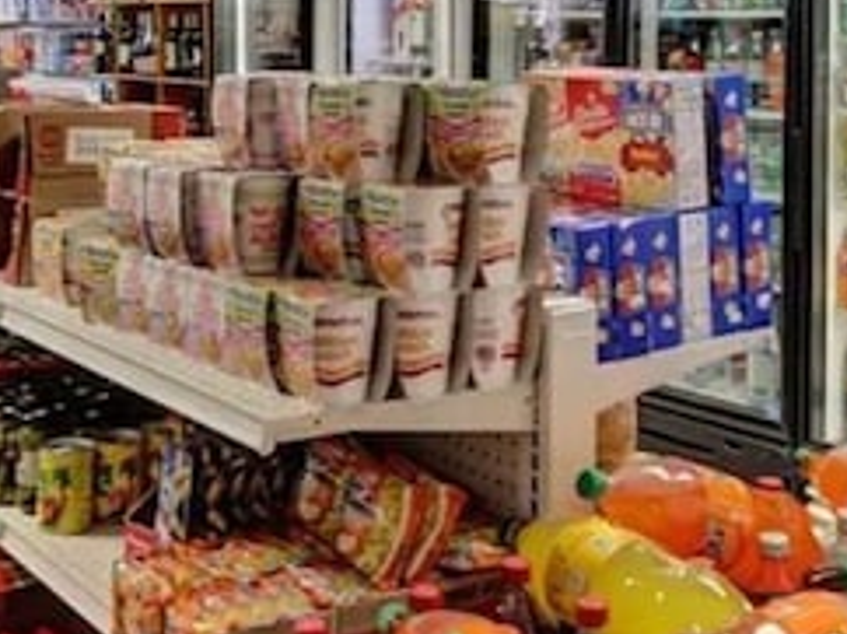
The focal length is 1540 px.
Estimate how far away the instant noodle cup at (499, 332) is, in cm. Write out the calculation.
Edges: (497, 286), (491, 390)
Physical span ≈ 14.0 cm
Apparent span = √((497 − 491)² + (390 − 286)²) = 104 px
Distance = focal length × physical span / apparent span = 1540 × 14.0 / 104 = 207.3 cm
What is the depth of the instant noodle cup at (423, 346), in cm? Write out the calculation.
Edges: (425, 293), (420, 400)
Physical span ≈ 14.0 cm
Apparent span = √((425 − 420)² + (400 − 293)²) = 107 px
Distance = focal length × physical span / apparent span = 1540 × 14.0 / 107 = 201.5 cm
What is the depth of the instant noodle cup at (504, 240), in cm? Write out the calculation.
Edges: (501, 184), (497, 286)
Physical span ≈ 13.7 cm
Apparent span = √((501 − 497)² + (286 − 184)²) = 102 px
Distance = focal length × physical span / apparent span = 1540 × 13.7 / 102 = 206.8 cm
